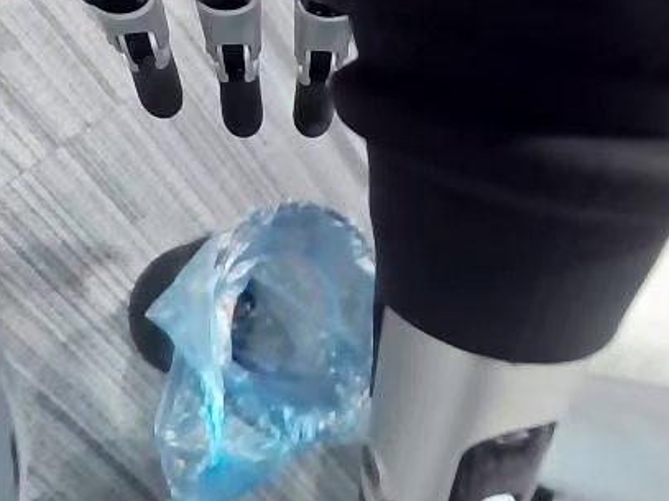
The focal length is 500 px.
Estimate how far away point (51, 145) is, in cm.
57.4
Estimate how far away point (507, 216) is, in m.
0.063
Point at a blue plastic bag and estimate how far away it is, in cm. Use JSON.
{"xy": [265, 314], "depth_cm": 63.5}
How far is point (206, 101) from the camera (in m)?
0.697
